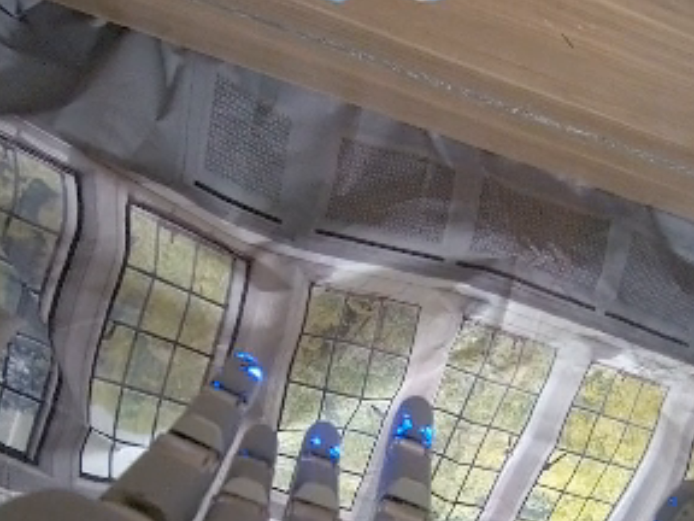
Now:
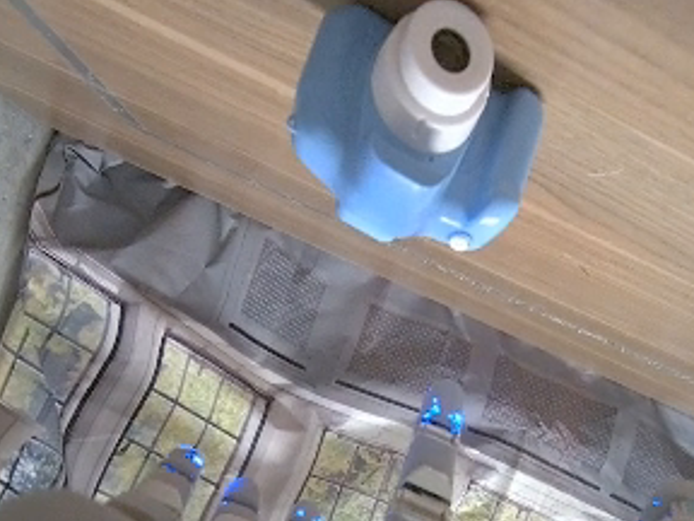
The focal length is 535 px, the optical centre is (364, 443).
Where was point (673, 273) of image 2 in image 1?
[664, 21]
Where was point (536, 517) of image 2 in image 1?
[531, 345]
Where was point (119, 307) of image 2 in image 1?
[73, 178]
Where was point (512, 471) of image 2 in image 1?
[505, 301]
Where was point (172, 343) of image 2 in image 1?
[137, 211]
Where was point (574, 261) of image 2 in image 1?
[556, 30]
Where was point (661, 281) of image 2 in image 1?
[651, 35]
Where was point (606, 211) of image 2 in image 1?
out of view
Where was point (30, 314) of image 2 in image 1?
out of view
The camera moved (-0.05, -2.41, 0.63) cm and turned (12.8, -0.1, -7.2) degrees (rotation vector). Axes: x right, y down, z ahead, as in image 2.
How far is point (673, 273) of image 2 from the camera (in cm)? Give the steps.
Match in image 1: (664, 21)
Lens distortion: small, but non-square pixels can throw off triangulation
Depth ≈ 29.6 cm
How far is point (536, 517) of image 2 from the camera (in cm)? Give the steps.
Match in image 1: (531, 345)
Lens distortion: small, but non-square pixels can throw off triangulation
Depth ≈ 80.0 cm
